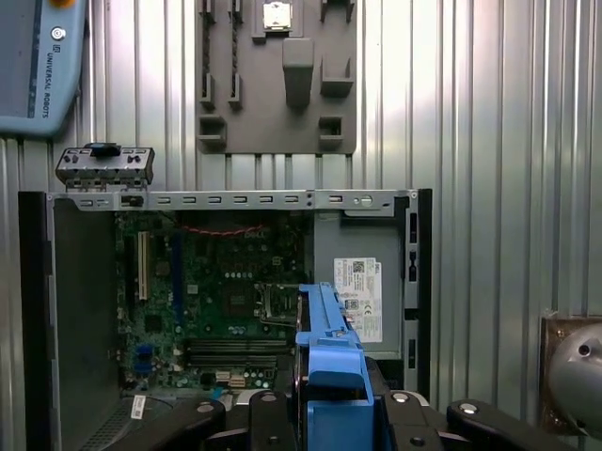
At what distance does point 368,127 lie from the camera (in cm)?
49.1

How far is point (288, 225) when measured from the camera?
1.557 ft

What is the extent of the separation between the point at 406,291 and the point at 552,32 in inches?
16.89

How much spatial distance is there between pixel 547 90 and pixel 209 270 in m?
0.505

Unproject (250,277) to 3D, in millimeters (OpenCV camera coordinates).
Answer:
(-64, 60, 476)

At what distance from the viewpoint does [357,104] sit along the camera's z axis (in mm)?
490

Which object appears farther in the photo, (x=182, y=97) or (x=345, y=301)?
(x=182, y=97)

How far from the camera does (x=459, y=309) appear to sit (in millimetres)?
498

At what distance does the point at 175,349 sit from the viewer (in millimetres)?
475

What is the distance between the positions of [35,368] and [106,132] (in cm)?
30.4

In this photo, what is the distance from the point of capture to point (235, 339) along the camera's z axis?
0.479m

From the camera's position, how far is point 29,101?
1.503 feet

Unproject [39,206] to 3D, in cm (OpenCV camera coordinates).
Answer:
(-22.8, -2.1, 32.2)

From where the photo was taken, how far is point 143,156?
1.193ft

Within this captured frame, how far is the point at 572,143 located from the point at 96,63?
0.643m

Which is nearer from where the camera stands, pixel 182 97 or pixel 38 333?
pixel 38 333

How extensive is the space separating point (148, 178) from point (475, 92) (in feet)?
1.387

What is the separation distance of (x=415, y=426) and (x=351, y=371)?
0.085ft

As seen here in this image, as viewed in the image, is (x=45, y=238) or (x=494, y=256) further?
(x=494, y=256)

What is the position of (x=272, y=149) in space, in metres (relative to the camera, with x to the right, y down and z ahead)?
(-0.037, -0.105, 0.484)

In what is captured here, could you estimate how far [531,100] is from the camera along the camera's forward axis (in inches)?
19.30
